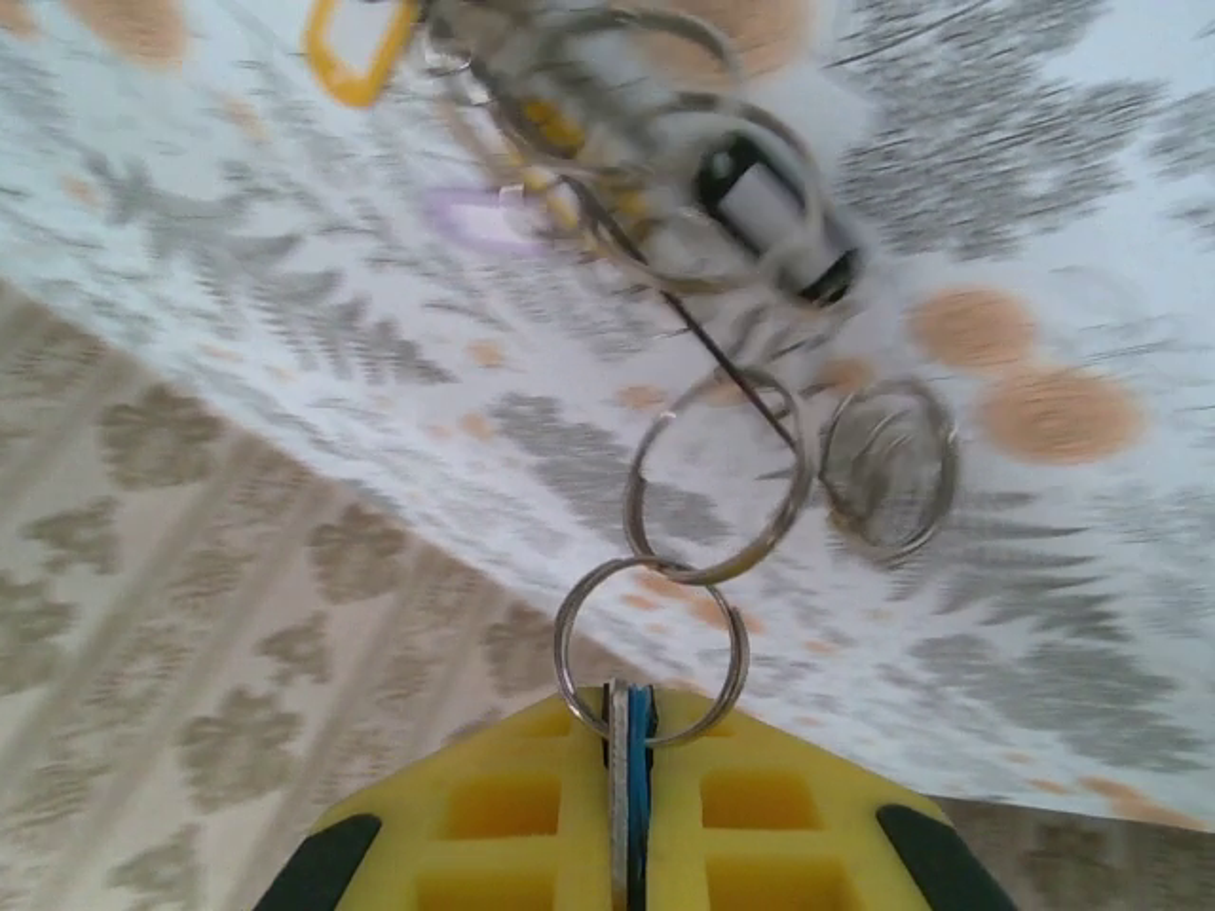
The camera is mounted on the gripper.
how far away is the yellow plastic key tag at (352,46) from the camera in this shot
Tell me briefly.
The distance from the camera to the yellow plastic key tag at (352,46) is 0.190 m.
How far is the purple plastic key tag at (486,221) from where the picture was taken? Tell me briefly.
The purple plastic key tag at (486,221) sits 0.226 m from the camera.
